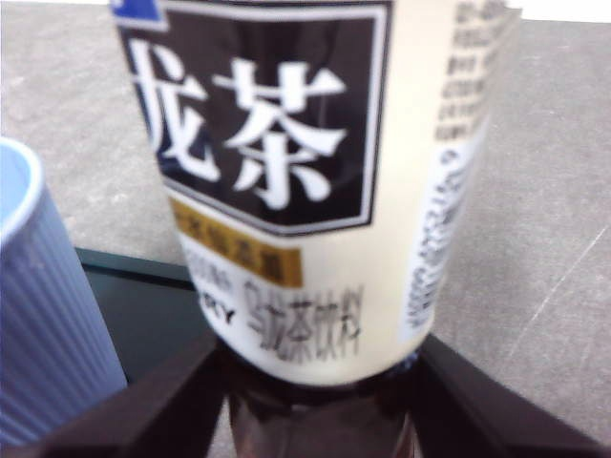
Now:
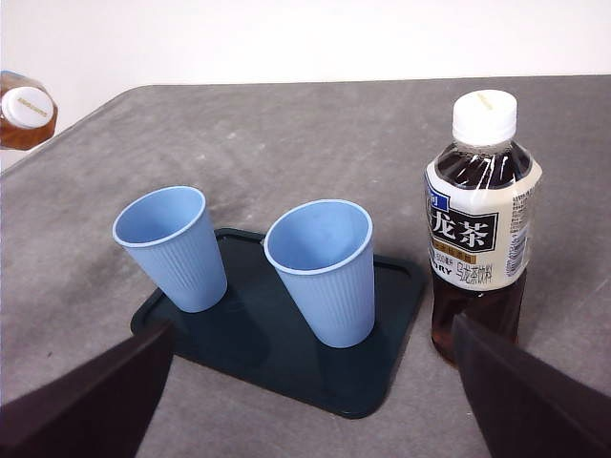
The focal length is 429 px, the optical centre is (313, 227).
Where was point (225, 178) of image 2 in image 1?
out of view
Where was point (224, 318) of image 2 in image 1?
out of view
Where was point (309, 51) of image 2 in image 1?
out of view
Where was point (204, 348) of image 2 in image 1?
out of view
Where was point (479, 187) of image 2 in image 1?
out of view
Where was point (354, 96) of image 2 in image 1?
hidden
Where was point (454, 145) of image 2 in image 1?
out of view
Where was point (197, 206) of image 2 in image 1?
out of view
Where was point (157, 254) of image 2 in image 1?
out of view
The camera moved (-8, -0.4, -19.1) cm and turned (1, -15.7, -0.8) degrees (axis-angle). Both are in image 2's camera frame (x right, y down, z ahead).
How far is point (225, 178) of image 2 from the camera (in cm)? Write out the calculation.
Same point in image 1: out of view, so can't triangulate
Estimated depth ≈ 61.0 cm
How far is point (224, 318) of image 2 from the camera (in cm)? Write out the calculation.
Same point in image 1: out of view, so can't triangulate
Estimated depth ≈ 41.4 cm
